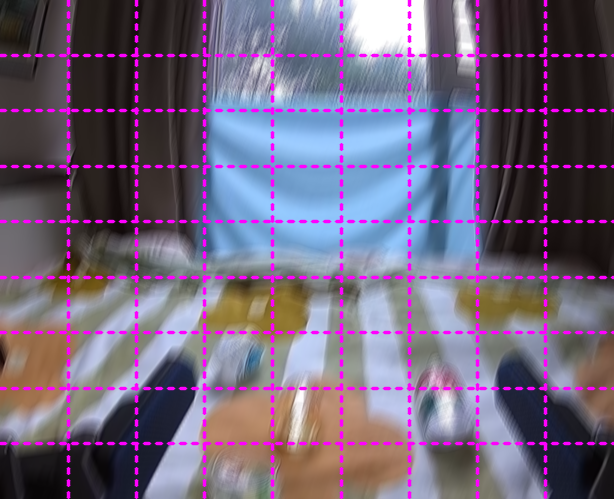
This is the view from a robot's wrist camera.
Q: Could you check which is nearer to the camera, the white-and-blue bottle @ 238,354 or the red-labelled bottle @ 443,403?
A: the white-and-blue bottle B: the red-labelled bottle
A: B
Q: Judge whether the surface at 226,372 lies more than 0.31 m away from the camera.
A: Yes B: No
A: A
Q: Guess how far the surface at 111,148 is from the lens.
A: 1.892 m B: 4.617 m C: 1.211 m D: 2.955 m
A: C
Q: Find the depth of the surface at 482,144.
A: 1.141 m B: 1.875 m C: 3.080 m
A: A
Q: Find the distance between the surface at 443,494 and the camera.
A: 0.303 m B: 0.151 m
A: A
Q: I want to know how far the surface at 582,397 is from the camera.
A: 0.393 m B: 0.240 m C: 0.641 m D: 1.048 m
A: A
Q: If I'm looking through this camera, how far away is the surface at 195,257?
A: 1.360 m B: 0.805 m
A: A
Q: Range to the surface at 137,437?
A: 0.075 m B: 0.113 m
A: A
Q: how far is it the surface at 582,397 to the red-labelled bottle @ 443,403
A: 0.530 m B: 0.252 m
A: B
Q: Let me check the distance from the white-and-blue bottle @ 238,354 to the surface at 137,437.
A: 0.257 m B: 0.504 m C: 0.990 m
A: B
